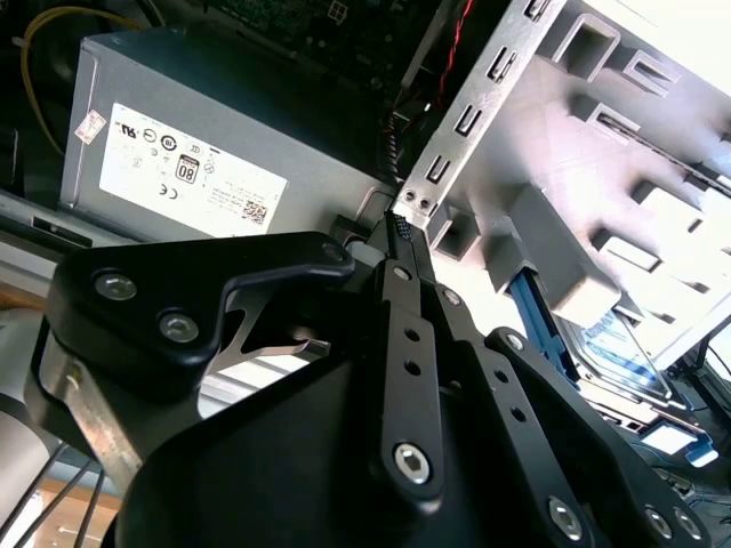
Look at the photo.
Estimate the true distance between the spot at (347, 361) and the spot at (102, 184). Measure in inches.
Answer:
about 6.8 in
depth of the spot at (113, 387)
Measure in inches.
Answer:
about 2.8 in
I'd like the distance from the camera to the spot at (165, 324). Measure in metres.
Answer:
about 0.073 m
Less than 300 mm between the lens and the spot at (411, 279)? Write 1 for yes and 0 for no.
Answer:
1
